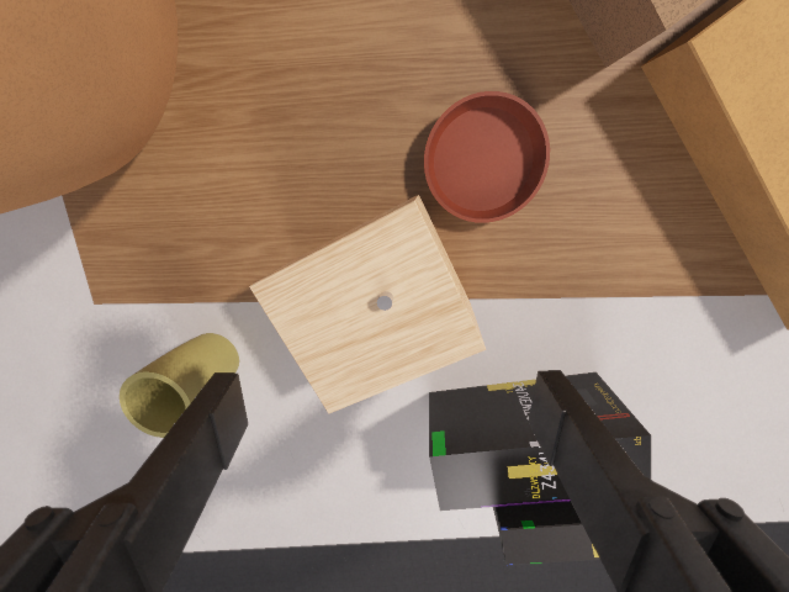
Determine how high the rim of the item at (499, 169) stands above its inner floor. 0.012 metres
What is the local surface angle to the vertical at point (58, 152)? 8 deg
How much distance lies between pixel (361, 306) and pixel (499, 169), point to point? 0.109 metres
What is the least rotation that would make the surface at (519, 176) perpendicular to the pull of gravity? 1 deg
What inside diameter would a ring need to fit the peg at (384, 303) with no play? 0.007 metres
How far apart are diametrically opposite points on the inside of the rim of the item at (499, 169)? 0.060 metres
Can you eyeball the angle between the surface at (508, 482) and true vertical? 90 deg
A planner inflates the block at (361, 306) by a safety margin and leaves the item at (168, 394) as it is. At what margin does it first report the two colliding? 0.070 metres
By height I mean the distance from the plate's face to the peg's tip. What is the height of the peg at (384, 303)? 0.007 metres
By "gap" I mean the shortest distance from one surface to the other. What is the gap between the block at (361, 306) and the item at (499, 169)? 0.007 metres
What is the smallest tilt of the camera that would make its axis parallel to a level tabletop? 72 deg
